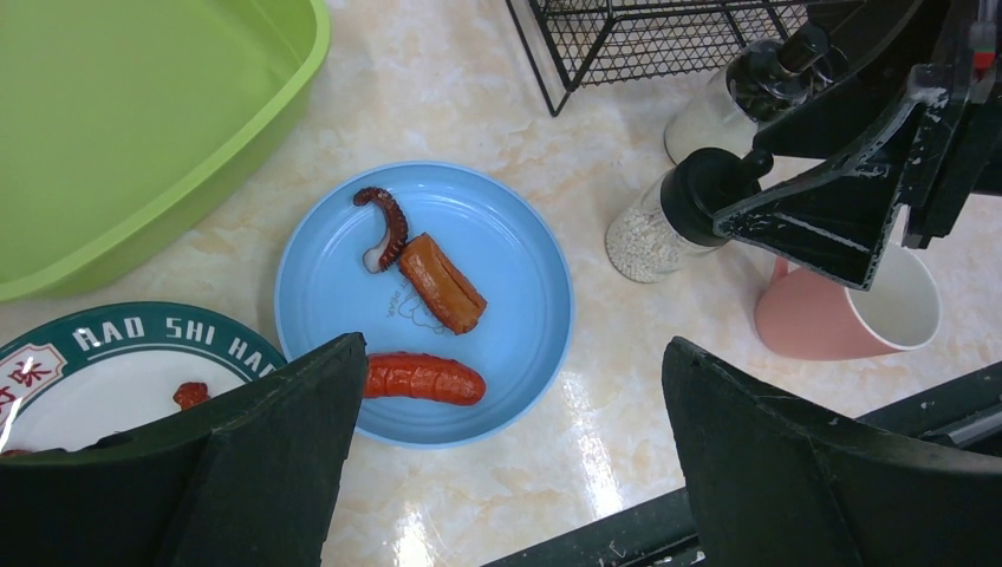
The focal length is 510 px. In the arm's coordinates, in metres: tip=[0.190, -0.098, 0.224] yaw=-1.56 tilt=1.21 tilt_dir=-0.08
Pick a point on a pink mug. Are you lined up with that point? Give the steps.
Pink mug: pixel (822, 321)
Where the gripper would land if lowered vertically: (436, 411)
Offset right in the image ~ 0.262 m
Offset up in the image ~ 0.062 m
Image right, in the arm's axes = (cos(yaw), sin(yaw)) = (cos(-1.56), sin(-1.56)) = (0.011, -1.000)
Image up, in the arm's axes = (-sin(yaw), cos(yaw)) = (1.000, 0.011)
Move = offset right * image right + offset up * image up = 0.262 * (0.011, -1.000) + 0.062 * (1.000, 0.011) = (0.065, -0.261) m
New position = tip + move = (0.190, -0.098) + (0.065, -0.261) = (0.255, -0.359) m
Distance to move = sqrt(0.065**2 + (-0.261)**2) = 0.269 m
Lined up (within 0.02 m)? 0.269 >= 0.02, so no
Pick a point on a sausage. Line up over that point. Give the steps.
Sausage: pixel (422, 377)
Where the gripper would land if lowered vertically: (436, 411)
Offset right in the image ~ -0.011 m
Offset up in the image ~ 0.019 m
Image right, in the arm's axes = (cos(yaw), sin(yaw)) = (cos(-1.56), sin(-1.56)) = (0.011, -1.000)
Image up, in the arm's axes = (-sin(yaw), cos(yaw)) = (1.000, 0.011)
Move = offset right * image right + offset up * image up = -0.011 * (0.011, -1.000) + 0.019 * (1.000, 0.011) = (0.019, 0.011) m
New position = tip + move = (0.190, -0.098) + (0.019, 0.011) = (0.209, -0.087) m
Distance to move = sqrt(0.019**2 + 0.011**2) = 0.022 m
Lined up before the move (within 0.02 m)? 0.022 >= 0.02, so no
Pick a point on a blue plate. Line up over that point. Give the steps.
Blue plate: pixel (336, 300)
Where the gripper would land if lowered vertically: (436, 411)
Offset right in the image ~ -0.071 m
Offset up in the image ~ 0.072 m
Image right, in the arm's axes = (cos(yaw), sin(yaw)) = (cos(-1.56), sin(-1.56)) = (0.011, -1.000)
Image up, in the arm's axes = (-sin(yaw), cos(yaw)) = (1.000, 0.011)
Move = offset right * image right + offset up * image up = -0.071 * (0.011, -1.000) + 0.072 * (1.000, 0.011) = (0.071, 0.072) m
New position = tip + move = (0.190, -0.098) + (0.071, 0.072) = (0.261, -0.026) m
Distance to move = sqrt(0.071**2 + 0.072**2) = 0.101 m
Lined up before the move (within 0.02 m)? 0.101 >= 0.02, so no
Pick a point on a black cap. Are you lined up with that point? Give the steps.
Black cap: pixel (715, 177)
Where the gripper would land if lowered vertically: (436, 411)
Offset right in the image ~ 0.158 m
Offset up in the image ~ 0.138 m
Image right, in the arm's axes = (cos(yaw), sin(yaw)) = (cos(-1.56), sin(-1.56)) = (0.011, -1.000)
Image up, in the arm's axes = (-sin(yaw), cos(yaw)) = (1.000, 0.011)
Move = offset right * image right + offset up * image up = 0.158 * (0.011, -1.000) + 0.138 * (1.000, 0.011) = (0.140, -0.156) m
New position = tip + move = (0.190, -0.098) + (0.140, -0.156) = (0.330, -0.254) m
Distance to move = sqrt(0.140**2 + (-0.156)**2) = 0.210 m
Lined up (within 0.02 m)? 0.210 >= 0.02, so no
